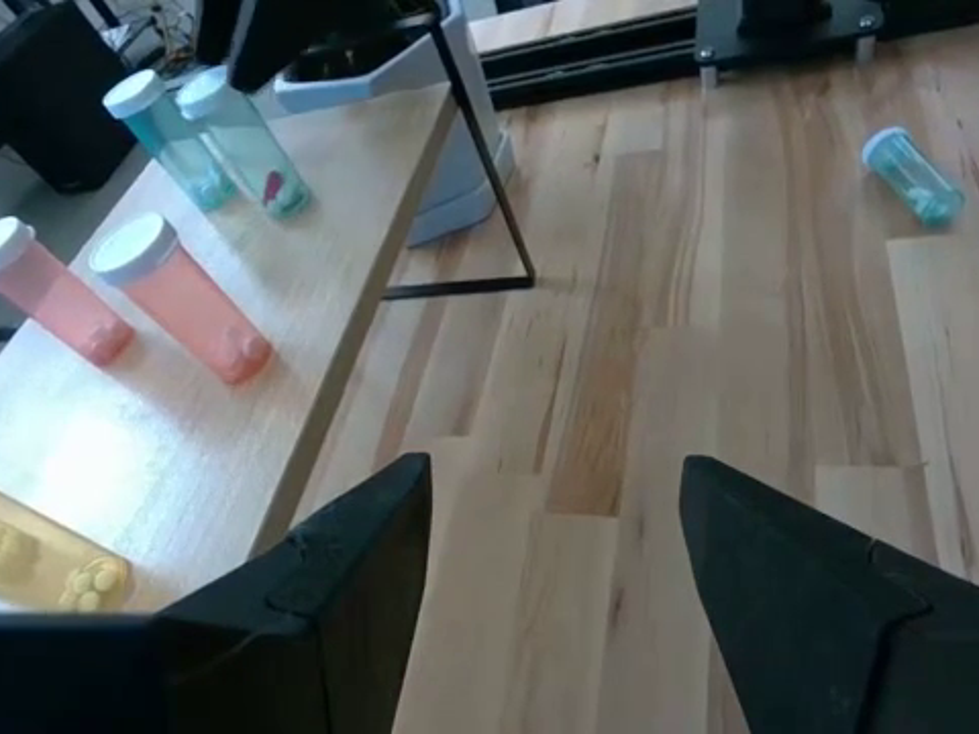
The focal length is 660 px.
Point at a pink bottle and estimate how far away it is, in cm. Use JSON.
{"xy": [3, 257], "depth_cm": 23.6}
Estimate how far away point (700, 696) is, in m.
0.260
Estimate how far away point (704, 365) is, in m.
0.353
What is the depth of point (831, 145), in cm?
42.1
